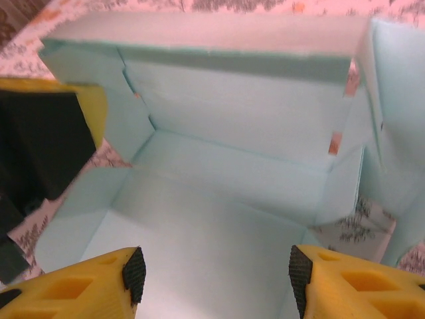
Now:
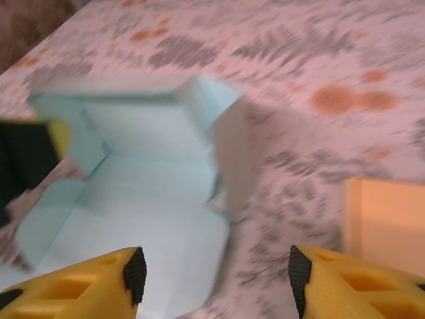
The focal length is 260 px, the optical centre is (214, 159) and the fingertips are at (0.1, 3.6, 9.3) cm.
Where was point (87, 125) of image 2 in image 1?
[130, 89]
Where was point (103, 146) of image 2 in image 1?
[151, 119]
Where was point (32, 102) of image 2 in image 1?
[47, 55]
